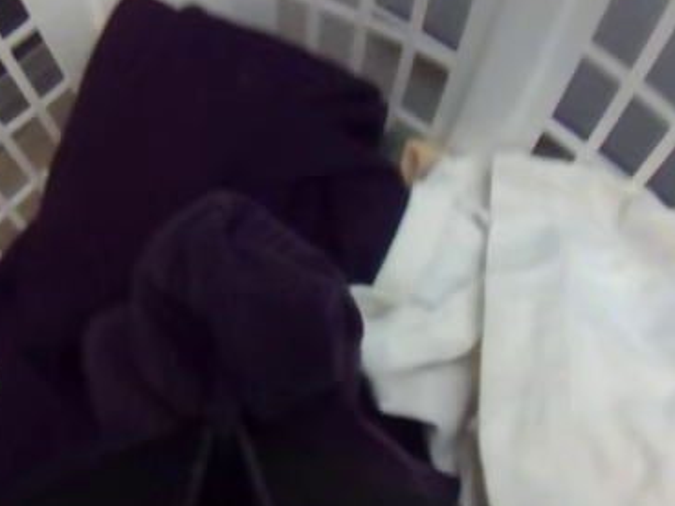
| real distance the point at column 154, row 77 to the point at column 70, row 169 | 5 cm. |
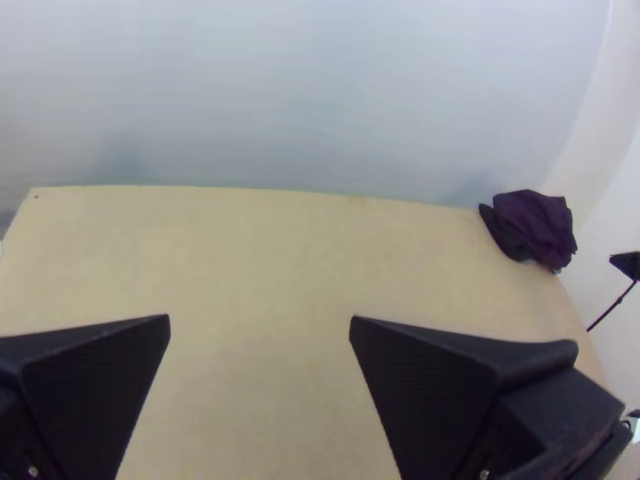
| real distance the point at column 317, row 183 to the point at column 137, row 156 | 40 cm. |
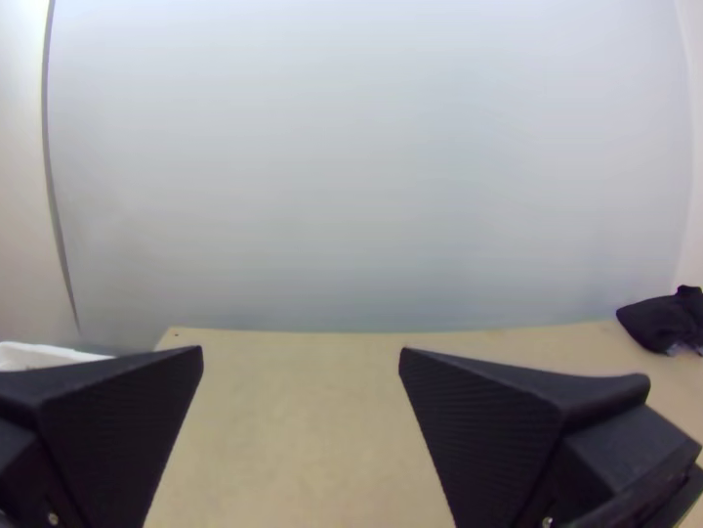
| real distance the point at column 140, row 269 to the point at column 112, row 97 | 38 cm. |
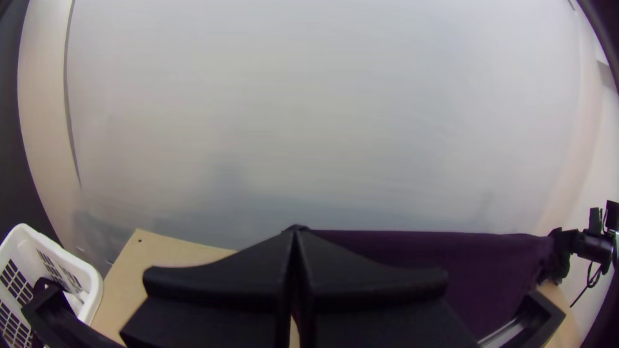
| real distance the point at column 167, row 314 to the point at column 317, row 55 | 37 cm. |
